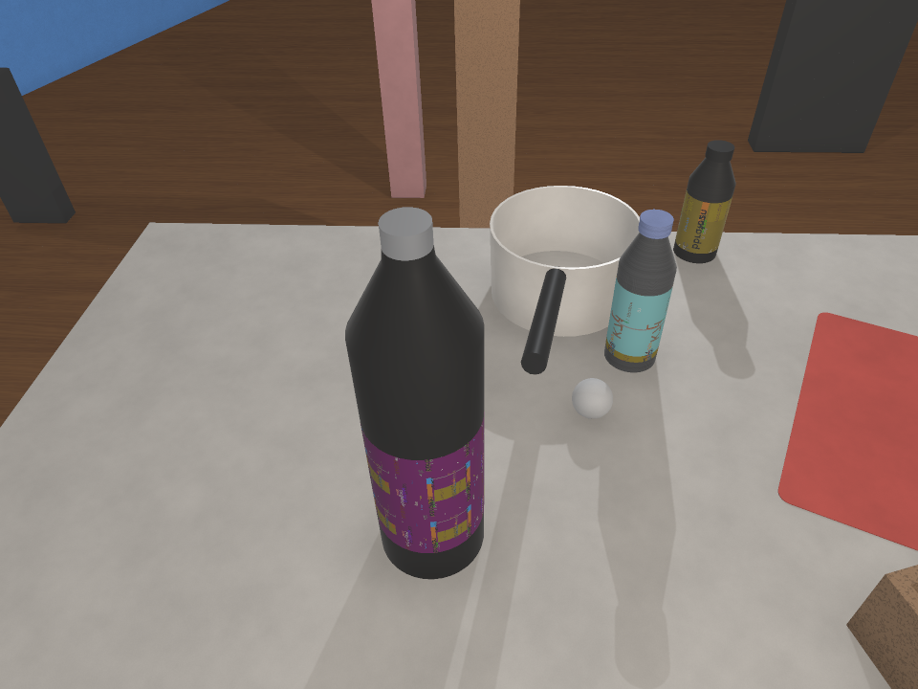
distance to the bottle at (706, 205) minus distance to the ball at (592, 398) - 15.8 centimetres
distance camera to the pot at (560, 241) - 87.8 centimetres
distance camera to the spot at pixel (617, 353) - 72.0 centimetres
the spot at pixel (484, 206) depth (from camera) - 185.1 centimetres
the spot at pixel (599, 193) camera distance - 81.8 centimetres
